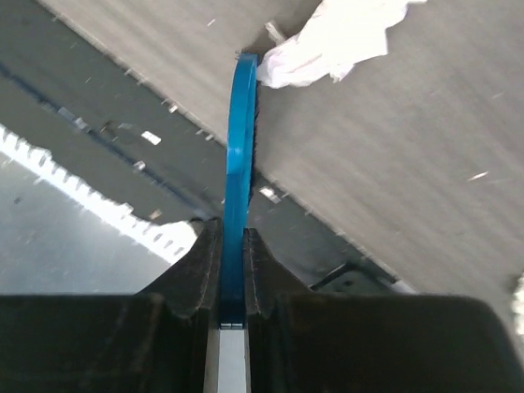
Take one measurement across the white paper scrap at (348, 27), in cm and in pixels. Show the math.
True span ≈ 4.3 cm
Opposite edges: (320, 2), (379, 55)
Span in the image = √((379 − 320)² + (55 − 2)²) = 79 px
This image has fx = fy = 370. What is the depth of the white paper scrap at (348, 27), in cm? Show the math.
Depth = focal length × true span ÷ span in the image = 370 × 4.3 ÷ 79 = 20.1 cm
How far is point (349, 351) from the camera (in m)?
0.031
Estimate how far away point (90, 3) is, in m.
0.216
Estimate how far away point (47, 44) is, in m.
0.233
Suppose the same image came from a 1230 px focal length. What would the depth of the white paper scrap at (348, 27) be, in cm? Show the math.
Depth = focal length × true span ÷ span in the image = 1230 × 4.3 ÷ 79 = 66.9 cm
